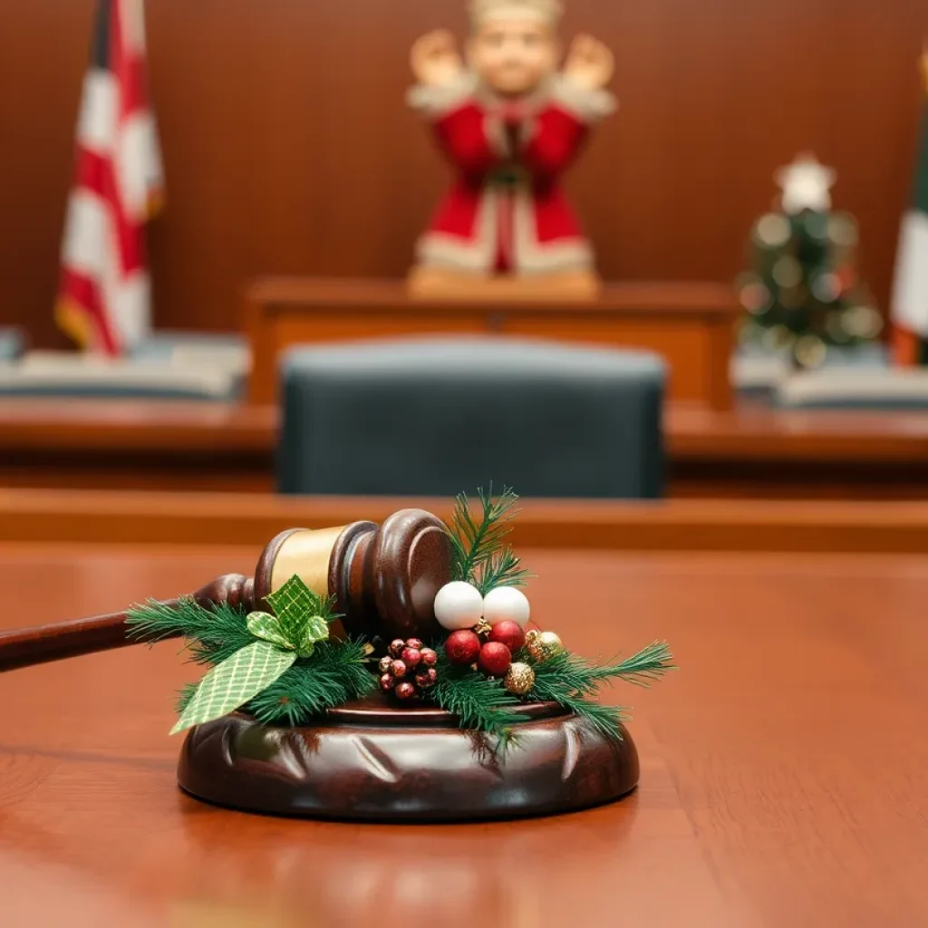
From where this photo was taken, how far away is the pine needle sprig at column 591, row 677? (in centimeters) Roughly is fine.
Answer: Roughly 58 centimeters.
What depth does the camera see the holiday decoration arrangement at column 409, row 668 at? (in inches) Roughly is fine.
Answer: The depth is 22 inches.
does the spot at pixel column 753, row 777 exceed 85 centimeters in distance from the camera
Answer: nope
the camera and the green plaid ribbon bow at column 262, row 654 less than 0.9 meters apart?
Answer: yep
